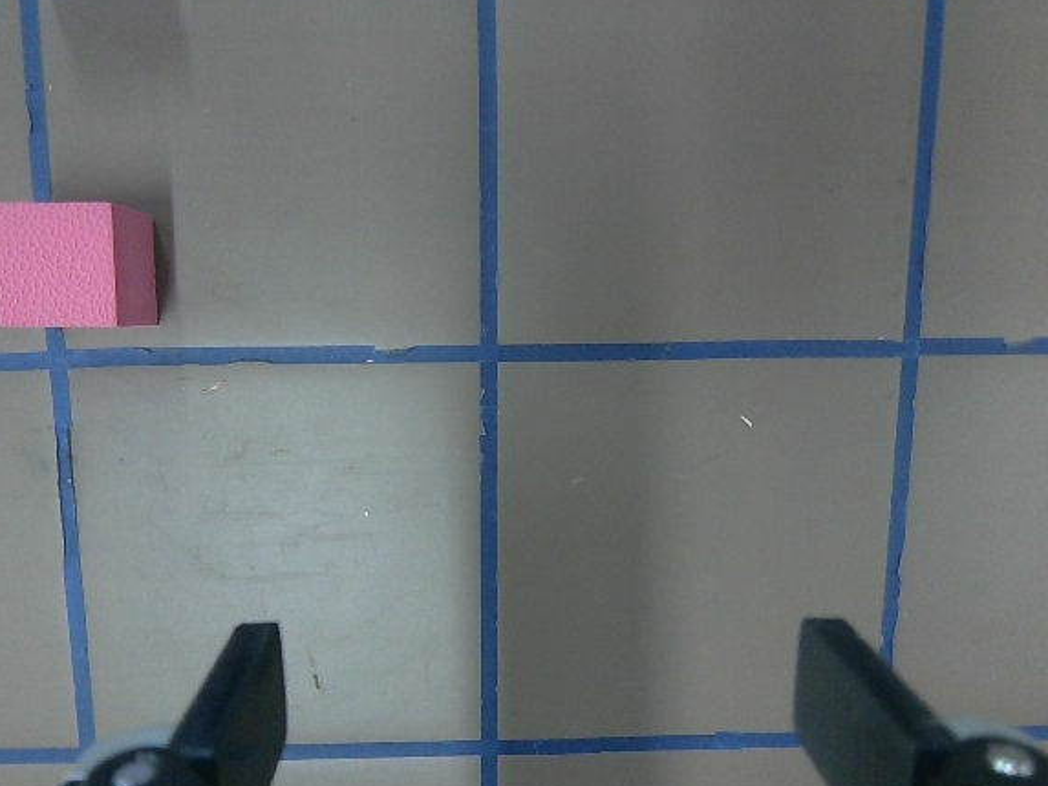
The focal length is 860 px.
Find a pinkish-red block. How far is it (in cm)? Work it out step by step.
Location: (66, 265)
Edge pixels: (72, 201), (72, 328)
Apparent span = 328 - 201 = 127 px
True span: about 6.0 cm
Distance from the camera = focal length * true span / apparent span = 860 * 6.0 / 127 = 40.6 cm
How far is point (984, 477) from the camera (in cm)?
49.9
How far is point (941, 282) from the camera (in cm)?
48.0
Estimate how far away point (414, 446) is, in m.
0.49
